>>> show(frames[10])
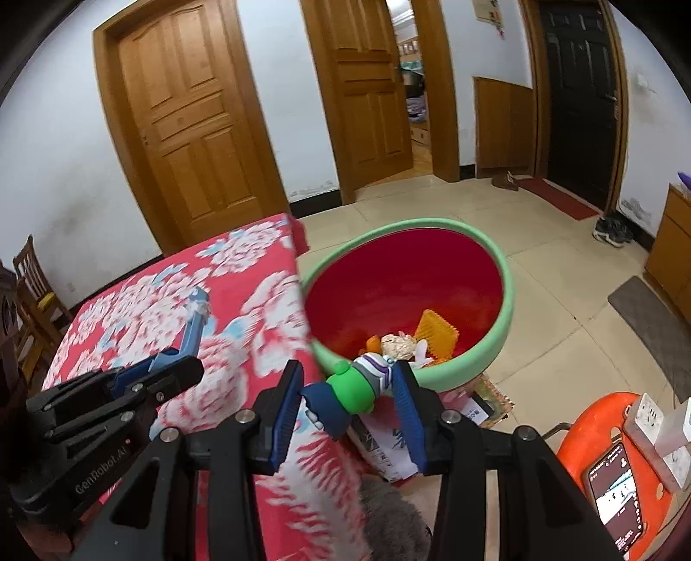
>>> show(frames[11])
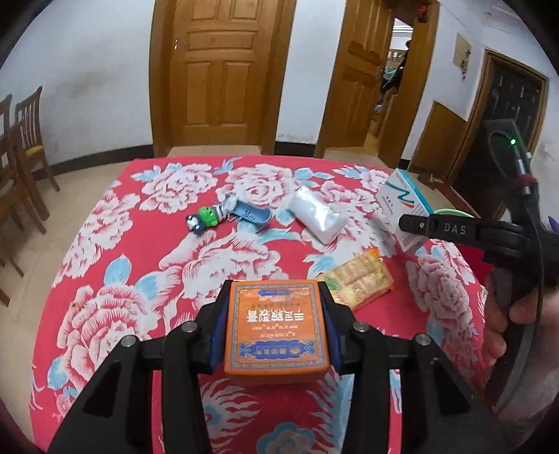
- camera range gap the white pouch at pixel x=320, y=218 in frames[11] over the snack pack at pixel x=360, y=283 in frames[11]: 5.5 cm.
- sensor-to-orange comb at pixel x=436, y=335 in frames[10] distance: 43.2 cm.
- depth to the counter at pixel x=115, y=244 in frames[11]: 18.5 cm.
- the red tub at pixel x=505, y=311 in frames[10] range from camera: 20.8 cm.
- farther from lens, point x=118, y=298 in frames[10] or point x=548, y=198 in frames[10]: Point x=548, y=198 in frames[10].
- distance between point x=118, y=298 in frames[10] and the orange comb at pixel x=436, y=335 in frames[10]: 58.0 cm.
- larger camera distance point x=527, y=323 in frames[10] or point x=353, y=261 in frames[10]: Point x=527, y=323 in frames[10].
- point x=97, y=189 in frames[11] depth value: 109.3 cm.
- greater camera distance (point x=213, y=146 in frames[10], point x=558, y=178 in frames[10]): Point x=558, y=178 in frames[10].
